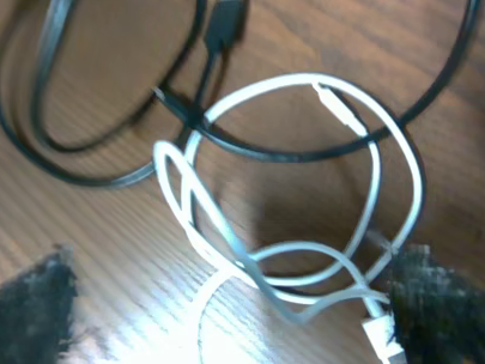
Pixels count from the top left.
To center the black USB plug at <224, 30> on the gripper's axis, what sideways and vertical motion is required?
Move 0.0 cm to the right and 4.3 cm up to align with the black USB plug at <224, 30>.

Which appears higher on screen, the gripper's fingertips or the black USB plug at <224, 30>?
The black USB plug at <224, 30> is higher in the frame.

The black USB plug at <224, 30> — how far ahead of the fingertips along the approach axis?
About 12.9 cm along the axis.

